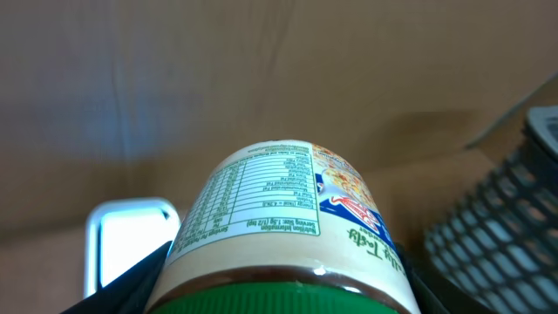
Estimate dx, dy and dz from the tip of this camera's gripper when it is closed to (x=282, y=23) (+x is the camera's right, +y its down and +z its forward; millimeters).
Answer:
(3, -155, 161)

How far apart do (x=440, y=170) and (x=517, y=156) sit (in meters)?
0.351

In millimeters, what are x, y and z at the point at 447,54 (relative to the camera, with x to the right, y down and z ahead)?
(233, -143, 390)

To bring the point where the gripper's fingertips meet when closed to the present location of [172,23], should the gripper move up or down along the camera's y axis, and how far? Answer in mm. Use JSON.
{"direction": "up", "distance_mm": 138}

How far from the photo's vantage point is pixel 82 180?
308 mm

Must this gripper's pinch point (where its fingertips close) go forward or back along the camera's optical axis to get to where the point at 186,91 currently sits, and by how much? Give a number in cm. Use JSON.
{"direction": "forward", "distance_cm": 17.7}

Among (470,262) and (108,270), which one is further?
(470,262)

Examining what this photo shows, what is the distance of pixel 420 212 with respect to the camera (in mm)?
564

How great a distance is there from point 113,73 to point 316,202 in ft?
0.750

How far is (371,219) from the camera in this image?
3.17 inches

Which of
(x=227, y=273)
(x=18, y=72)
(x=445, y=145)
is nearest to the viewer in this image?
(x=227, y=273)

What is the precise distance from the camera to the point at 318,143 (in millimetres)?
439

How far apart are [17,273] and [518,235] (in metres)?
0.576

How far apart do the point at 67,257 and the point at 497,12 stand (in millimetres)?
625

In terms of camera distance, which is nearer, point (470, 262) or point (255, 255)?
point (255, 255)

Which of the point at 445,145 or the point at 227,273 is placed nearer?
the point at 227,273

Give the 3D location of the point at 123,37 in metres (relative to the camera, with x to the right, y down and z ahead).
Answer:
(-0.119, -0.091, 0.213)

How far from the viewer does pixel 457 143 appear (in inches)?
25.91

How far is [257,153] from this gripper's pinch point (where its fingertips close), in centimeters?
3.6

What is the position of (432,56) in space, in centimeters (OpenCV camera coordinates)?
(20.7, -13.7, 38.1)

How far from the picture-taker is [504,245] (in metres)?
0.343

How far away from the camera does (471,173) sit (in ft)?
2.288

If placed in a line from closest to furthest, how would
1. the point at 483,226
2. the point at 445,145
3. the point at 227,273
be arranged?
the point at 227,273, the point at 483,226, the point at 445,145

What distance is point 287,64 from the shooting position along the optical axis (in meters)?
0.294

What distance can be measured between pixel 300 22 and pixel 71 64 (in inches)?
7.54

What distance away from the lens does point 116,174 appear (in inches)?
12.65
